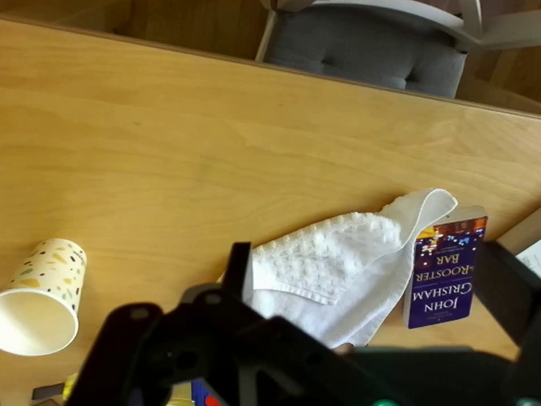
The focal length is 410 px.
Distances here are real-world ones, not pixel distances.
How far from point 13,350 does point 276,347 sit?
1.520 ft

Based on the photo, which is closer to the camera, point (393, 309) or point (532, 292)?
point (532, 292)

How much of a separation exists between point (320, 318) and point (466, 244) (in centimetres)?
23.9

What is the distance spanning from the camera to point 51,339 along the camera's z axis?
1.518 ft

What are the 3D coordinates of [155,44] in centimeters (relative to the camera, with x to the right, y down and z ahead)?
(-11.8, -16.3, 43.1)

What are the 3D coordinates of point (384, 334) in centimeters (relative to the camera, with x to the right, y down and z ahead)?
(18.9, 21.8, 68.0)

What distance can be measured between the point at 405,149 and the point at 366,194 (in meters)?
0.076

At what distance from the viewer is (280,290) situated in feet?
1.855

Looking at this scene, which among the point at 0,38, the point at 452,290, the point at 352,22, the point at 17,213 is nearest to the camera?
the point at 0,38

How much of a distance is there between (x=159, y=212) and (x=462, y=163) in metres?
0.398

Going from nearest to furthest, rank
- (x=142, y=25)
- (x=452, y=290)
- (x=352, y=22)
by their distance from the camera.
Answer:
(x=452, y=290) < (x=352, y=22) < (x=142, y=25)

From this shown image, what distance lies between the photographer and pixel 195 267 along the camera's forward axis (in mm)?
556

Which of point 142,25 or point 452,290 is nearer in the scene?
point 452,290

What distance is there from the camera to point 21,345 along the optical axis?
450 mm

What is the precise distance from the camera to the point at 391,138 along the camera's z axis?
1.672ft

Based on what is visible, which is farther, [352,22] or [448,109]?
[352,22]

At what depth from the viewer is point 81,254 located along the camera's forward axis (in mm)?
524

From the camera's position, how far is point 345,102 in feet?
1.577

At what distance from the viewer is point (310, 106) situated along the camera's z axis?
1.566ft

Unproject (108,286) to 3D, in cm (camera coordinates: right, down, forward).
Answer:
(-21.4, 11.1, 55.4)

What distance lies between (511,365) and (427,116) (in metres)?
0.468

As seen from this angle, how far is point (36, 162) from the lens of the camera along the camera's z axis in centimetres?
46.7

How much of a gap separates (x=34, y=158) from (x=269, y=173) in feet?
0.860
